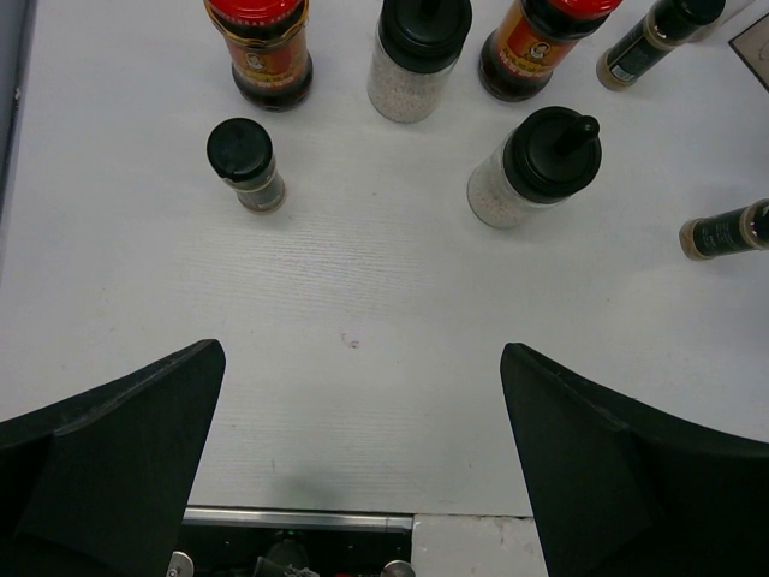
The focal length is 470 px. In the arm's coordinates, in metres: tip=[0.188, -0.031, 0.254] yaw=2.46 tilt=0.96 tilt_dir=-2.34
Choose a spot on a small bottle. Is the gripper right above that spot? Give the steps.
Small bottle: pixel (548, 159)
Going straight down, the gripper lands at: (337, 338)
Gap right in the picture ≈ 0.131 m
Gap up in the picture ≈ 0.118 m
Picture right, in the arm's axes = (cos(yaw), sin(yaw)) = (cos(2.46), sin(2.46)) = (-0.777, 0.630)
Picture up, in the arm's axes = (-sin(yaw), cos(yaw)) = (-0.630, -0.777)
Move = gap right × picture right + gap up × picture up = 0.131 × (-0.777, 0.630) + 0.118 × (-0.630, -0.777) = (-0.176, -0.009) m
Goal = tip + move = (0.188, -0.031) + (-0.176, -0.009) = (0.012, -0.040) m
Distance to move = √((-0.176)² + (-0.009)²) = 0.176 m
Lined up (within 0.02 m)? 0.176 ≥ 0.02, so no
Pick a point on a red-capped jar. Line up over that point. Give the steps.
Red-capped jar: pixel (262, 30)
Going straight down, the gripper lands at: (337, 338)
Gap right in the picture ≈ -0.052 m
Gap up in the picture ≈ 0.187 m
Picture right, in the arm's axes = (cos(yaw), sin(yaw)) = (cos(2.46), sin(2.46)) = (-0.777, 0.630)
Picture up, in the arm's axes = (-sin(yaw), cos(yaw)) = (-0.630, -0.777)
Move = gap right × picture right + gap up × picture up = -0.052 × (-0.777, 0.630) + 0.187 × (-0.630, -0.777) = (-0.077, -0.178) m
Goal = tip + move = (0.188, -0.031) + (-0.077, -0.178) = (0.111, -0.209) m
Distance to move = √((-0.077)² + (-0.178)²) = 0.194 m
Lined up to begin with (within 0.02 m)? 0.194 ≥ 0.02, so no
